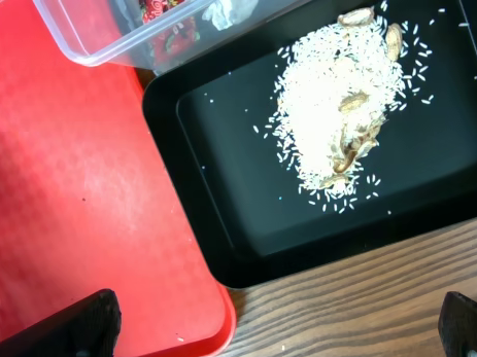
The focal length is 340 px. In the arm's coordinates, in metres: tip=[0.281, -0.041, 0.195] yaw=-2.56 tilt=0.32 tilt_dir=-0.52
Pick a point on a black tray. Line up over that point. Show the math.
Black tray: at (464, 158)
Spot straight below the gripper: (314, 191)
Gap right in the picture ≈ 0.120 m
Gap up in the picture ≈ 0.029 m
Picture right, in the arm's axes = (cos(yaw), sin(yaw)) = (cos(-2.56), sin(-2.56)) = (-0.836, -0.549)
Picture up, in the arm's axes = (-sin(yaw), cos(yaw)) = (0.549, -0.836)
Move = gap right × picture right + gap up × picture up = 0.120 × (-0.836, -0.549) + 0.029 × (0.549, -0.836) = (-0.084, -0.090) m
Goal = tip + move = (0.281, -0.041) + (-0.084, -0.090) = (0.197, -0.131) m
Length of the move = √((-0.084)² + (-0.090)²) = 0.123 m
Already lined up (within 0.02 m)? 0.123 ≥ 0.02, so no
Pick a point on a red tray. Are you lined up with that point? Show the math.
Red tray: at (70, 221)
Spot straight below the gripper: (314, 191)
Gap right in the picture ≈ -0.250 m
Gap up in the picture ≈ -0.040 m
Picture right, in the arm's axes = (cos(yaw), sin(yaw)) = (cos(-2.56), sin(-2.56)) = (-0.836, -0.549)
Picture up, in the arm's axes = (-sin(yaw), cos(yaw)) = (0.549, -0.836)
Move = gap right × picture right + gap up × picture up = -0.250 × (-0.836, -0.549) + (-0.040) × (0.549, -0.836) = (0.187, 0.171) m
Goal = tip + move = (0.281, -0.041) + (0.187, 0.171) = (0.468, 0.130) m
Length of the move = √(0.187² + 0.171²) = 0.253 m
Lined up (within 0.02 m)? 0.253 ≥ 0.02, so no
